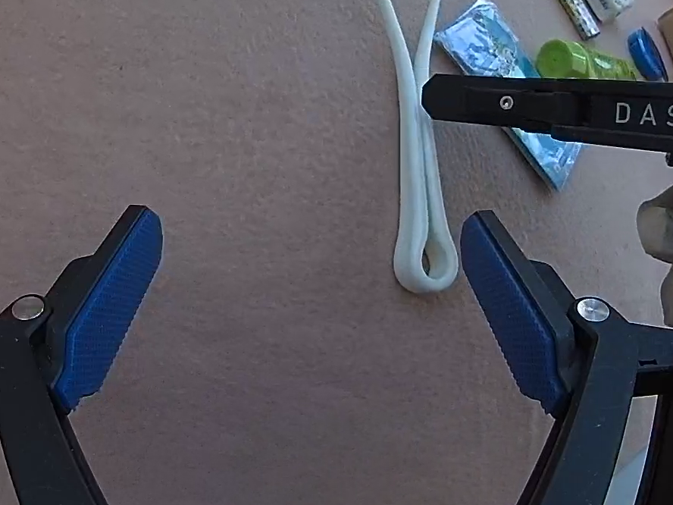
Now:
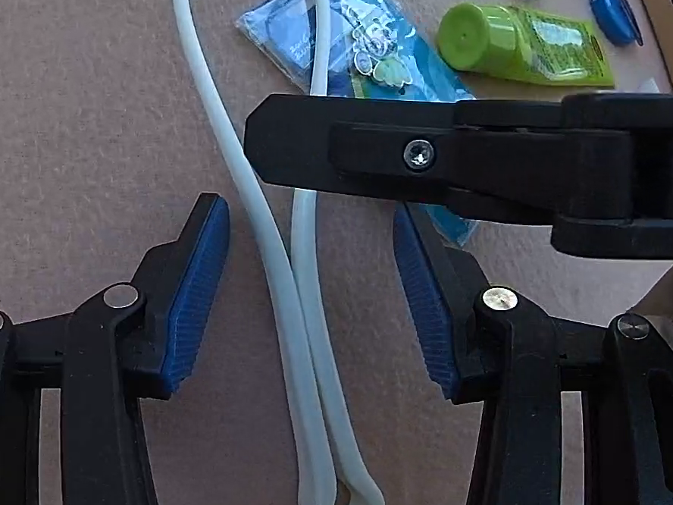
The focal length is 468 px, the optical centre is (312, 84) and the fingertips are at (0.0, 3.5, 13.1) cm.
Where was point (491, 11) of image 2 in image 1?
[571, 45]
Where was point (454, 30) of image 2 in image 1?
[547, 57]
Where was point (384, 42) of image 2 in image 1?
[511, 57]
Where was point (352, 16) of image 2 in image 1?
[494, 39]
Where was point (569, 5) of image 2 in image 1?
[615, 48]
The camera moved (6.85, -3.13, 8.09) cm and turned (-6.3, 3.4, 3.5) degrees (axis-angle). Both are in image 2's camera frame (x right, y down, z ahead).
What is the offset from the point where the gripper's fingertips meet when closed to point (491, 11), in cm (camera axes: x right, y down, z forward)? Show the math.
In image 1: (571, 45)
Lens distortion: too large to triangulate
Depth by eye ≈ 17.3 cm
Right of the camera ≈ 7.0 cm
Down from the camera ≈ -2.9 cm
Offset = (right, down, depth) − fingertips = (7.0, -2.9, 17.3) − (0.0, 3.5, 13.1) = (7.0, -6.4, 4.2) cm
Would the fingertips close on that exact spot? no
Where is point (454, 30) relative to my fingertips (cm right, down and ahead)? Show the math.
In image 1: (547, 57)
Lens distortion: too large to triangulate
Depth by eye ≈ 18.0 cm
Right of the camera ≈ 5.7 cm
Down from the camera ≈ -2.2 cm
Offset = (right, down, depth) − fingertips = (5.7, -2.2, 18.0) − (0.0, 3.5, 13.1) = (5.7, -5.7, 4.9) cm
Would the fingertips close on that exact spot? no
